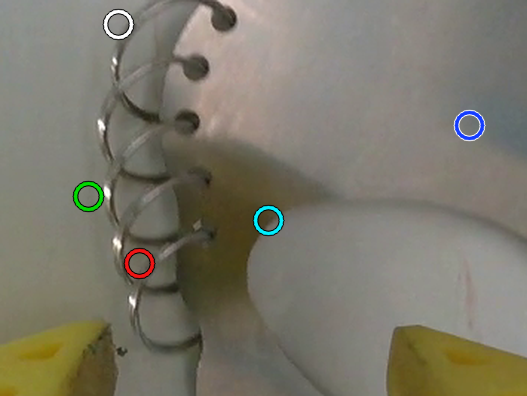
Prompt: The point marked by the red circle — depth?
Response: About 105 mm

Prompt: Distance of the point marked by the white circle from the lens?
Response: About 93 mm

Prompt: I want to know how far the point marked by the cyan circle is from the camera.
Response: About 113 mm

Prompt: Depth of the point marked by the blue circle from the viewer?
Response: About 125 mm

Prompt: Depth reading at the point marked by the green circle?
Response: About 98 mm

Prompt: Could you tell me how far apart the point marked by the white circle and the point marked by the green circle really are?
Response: About 29 mm

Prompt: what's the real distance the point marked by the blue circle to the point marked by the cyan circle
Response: About 49 mm

